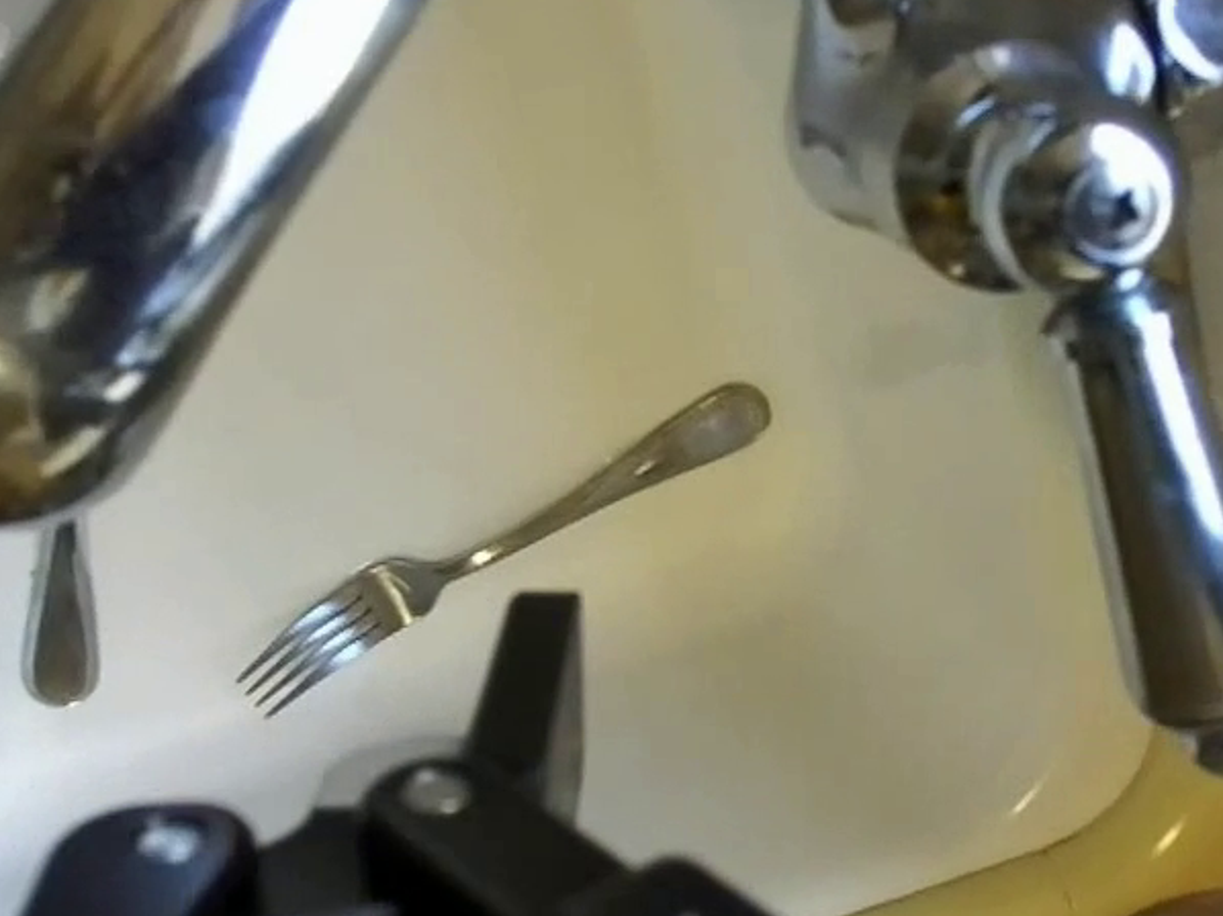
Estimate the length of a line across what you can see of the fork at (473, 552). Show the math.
Actual span ≈ 22.1 cm
Endpoints: (239, 686), (760, 390)
Span in pixels = √((760 − 239)² + (686 − 390)²) = 599 px
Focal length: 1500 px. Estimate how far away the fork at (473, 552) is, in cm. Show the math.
Depth = focal length × actual span ÷ span in pixels = 1500 × 22.1 ÷ 599 = 55.3 cm
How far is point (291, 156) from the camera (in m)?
0.135
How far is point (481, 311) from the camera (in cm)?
52.2
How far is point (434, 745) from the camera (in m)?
0.567
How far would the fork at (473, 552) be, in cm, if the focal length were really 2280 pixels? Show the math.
Depth = focal length × actual span ÷ span in pixels = 2280 × 22.1 ÷ 599 = 84.1 cm
